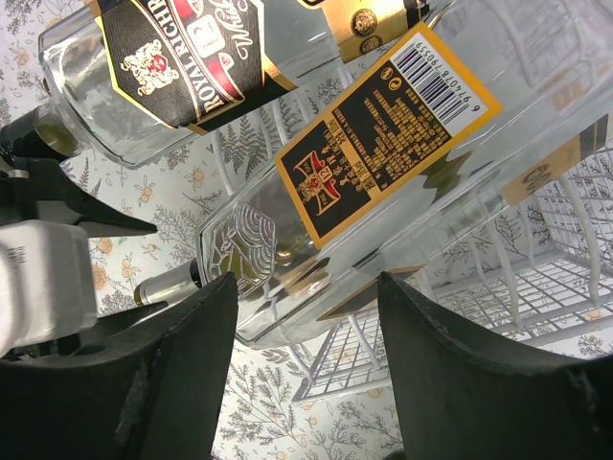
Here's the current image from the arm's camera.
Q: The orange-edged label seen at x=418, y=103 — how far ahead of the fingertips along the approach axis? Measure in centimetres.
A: 2.9 cm.
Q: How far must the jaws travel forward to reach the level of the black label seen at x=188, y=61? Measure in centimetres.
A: 6.8 cm.
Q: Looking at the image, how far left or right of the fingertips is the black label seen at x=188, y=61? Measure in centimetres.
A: Left: 4.7 cm.
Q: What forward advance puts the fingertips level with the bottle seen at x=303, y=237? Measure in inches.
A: 0.3 in.
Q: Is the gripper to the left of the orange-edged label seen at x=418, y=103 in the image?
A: Yes.
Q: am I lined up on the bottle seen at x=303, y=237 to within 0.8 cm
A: No.
